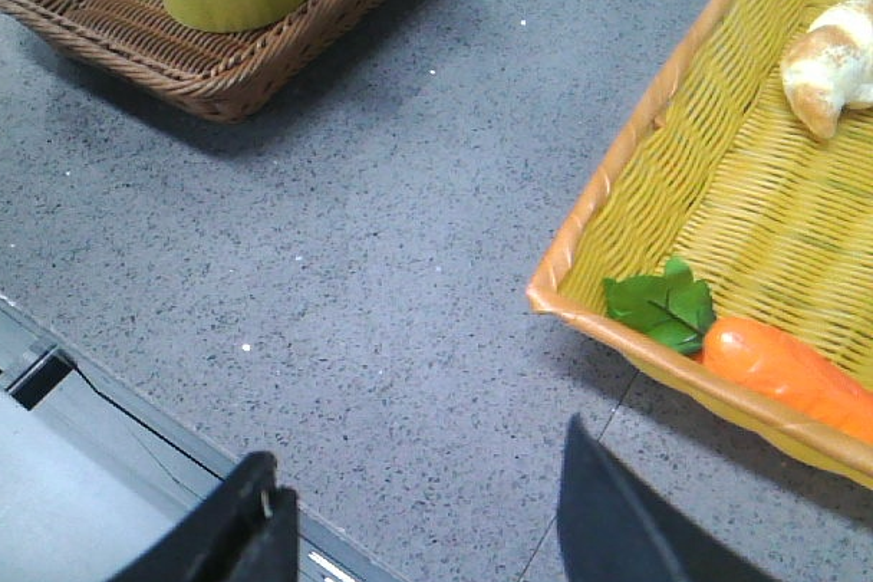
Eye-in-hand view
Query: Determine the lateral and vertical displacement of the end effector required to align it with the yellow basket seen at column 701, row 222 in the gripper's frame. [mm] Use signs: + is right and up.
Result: 159, -27
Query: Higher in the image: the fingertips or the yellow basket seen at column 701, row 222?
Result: the yellow basket seen at column 701, row 222
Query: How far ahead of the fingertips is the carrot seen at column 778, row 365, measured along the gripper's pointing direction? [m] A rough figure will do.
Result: 0.18
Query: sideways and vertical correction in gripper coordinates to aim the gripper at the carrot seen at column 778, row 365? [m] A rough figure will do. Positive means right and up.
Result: 0.15, -0.06
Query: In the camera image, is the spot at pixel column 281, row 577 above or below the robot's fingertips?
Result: below
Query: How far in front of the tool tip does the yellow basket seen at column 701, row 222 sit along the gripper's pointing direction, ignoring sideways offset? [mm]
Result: 294
